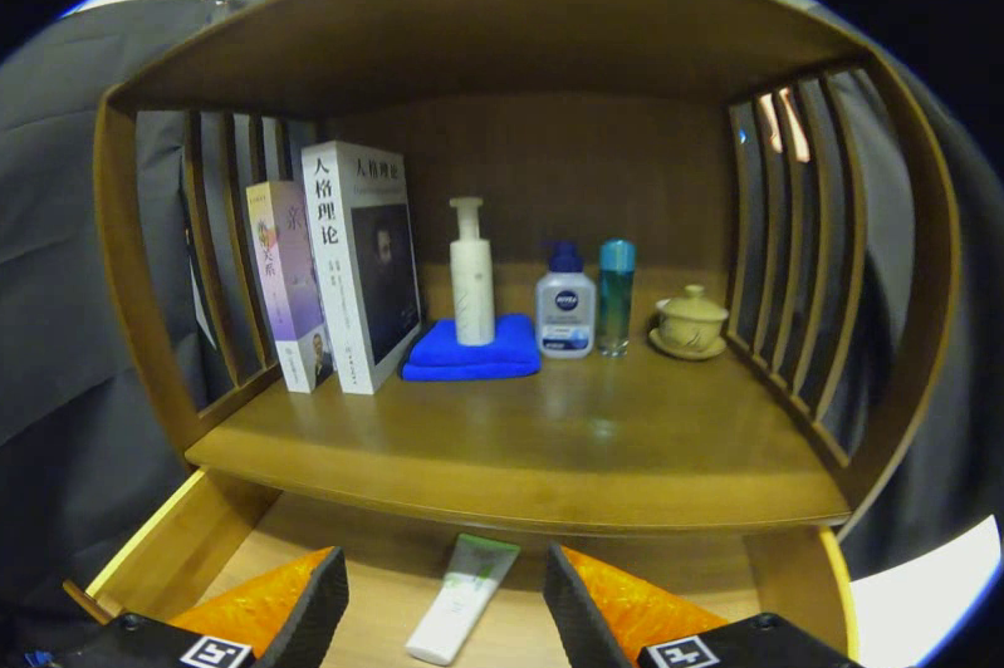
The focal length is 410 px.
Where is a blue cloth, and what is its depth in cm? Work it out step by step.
Location: (442, 360)
Opposite edges: (409, 355), (536, 343)
Span in pixels = √((536 - 409)² + (355 - 343)²) = 128 px
Actual span ≈ 12.8 cm
Depth = focal length · actual span / span in pixels = 410 · 12.8 / 128 = 41.0 cm
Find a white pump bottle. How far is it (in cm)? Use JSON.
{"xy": [471, 247], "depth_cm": 39.9}
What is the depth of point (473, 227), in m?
0.396
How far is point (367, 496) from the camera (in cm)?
25.6
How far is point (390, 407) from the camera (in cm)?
36.5
